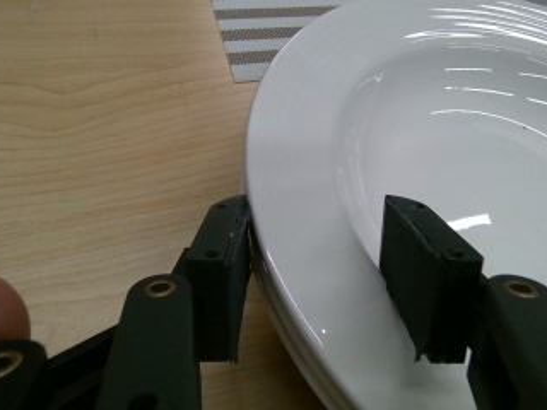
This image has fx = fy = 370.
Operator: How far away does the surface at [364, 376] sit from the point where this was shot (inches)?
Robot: That's 2.8 inches.
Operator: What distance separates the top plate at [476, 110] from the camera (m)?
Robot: 0.168 metres or so.
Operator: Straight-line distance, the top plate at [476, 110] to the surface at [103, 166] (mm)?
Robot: 170 millimetres or so.
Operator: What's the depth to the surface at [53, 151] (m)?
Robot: Approximately 0.167 metres.
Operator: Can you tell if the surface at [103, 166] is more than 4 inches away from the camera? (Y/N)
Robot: Y
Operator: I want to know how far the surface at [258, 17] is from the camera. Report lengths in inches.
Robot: It's 9.4 inches away.
